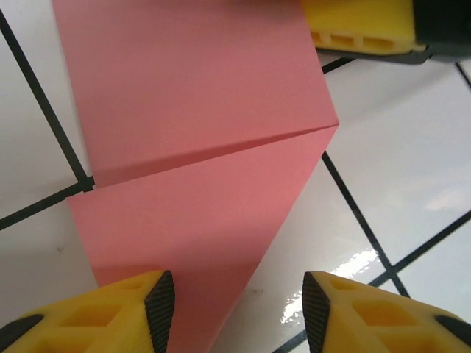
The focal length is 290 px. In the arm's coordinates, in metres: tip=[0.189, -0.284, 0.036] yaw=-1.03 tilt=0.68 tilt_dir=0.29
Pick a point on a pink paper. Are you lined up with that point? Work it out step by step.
Pink paper: pixel (199, 95)
Where the gripper would land, going straight down: (230, 277)
Error right in the image: about -0.013 m
Error up in the image: about 0.074 m
Image right, in the arm's axes = (cos(yaw), sin(yaw)) = (cos(-1.03), sin(-1.03)) = (0.515, -0.857)
Image up, in the arm's axes = (-sin(yaw), cos(yaw)) = (0.857, 0.515)
Move = error right * image right + error up * image up = -0.013 * (0.515, -0.857) + 0.074 * (0.857, 0.515) = (0.057, 0.049) m
Goal = tip + move = (0.189, -0.284) + (0.057, 0.049) = (0.246, -0.235) m
Distance to move = sqrt(0.057^2 + 0.049^2) = 0.075 m
Lined up (within 0.02 m)? 0.075 >= 0.02, so no
